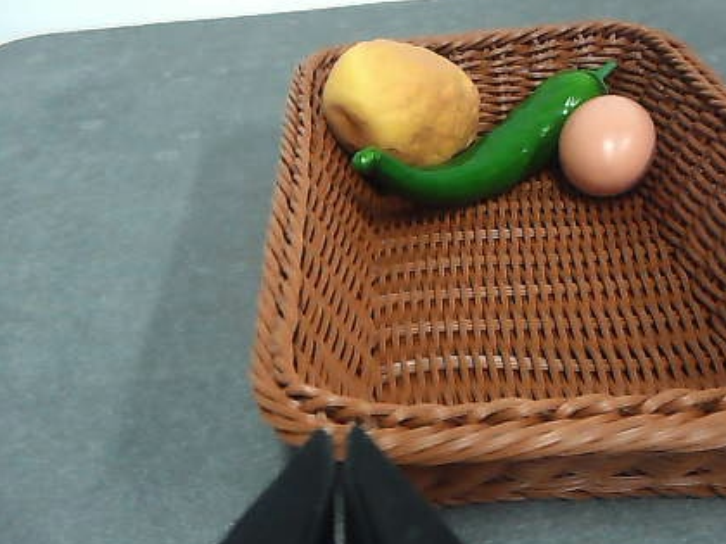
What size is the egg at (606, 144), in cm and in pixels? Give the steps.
Actual size ≈ 4.7 cm
Endpoints: (606, 95), (606, 196)
Apparent size = 196 - 95 = 101 px
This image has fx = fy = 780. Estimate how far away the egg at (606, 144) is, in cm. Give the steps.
Distance from the camera = focal length * actual size / apparent size = 780 * 4.7 / 101 = 36.3 cm
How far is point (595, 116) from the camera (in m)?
0.363
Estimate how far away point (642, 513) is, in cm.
24.5
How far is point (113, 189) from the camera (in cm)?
45.1
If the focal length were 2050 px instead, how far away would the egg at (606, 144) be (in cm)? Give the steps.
Distance from the camera = focal length * actual size / apparent size = 2050 * 4.7 / 101 = 95.4 cm
